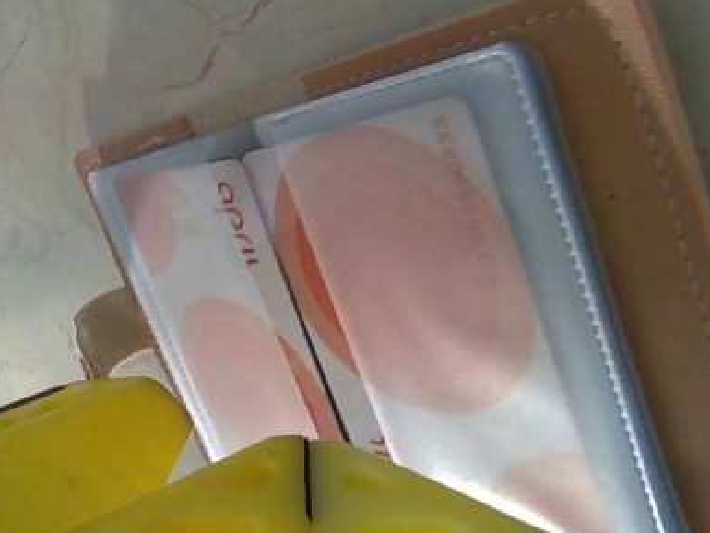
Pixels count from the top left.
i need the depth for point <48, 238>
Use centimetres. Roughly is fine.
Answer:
24
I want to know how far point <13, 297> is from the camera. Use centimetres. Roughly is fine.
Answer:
29
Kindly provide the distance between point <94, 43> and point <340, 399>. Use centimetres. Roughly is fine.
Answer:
11
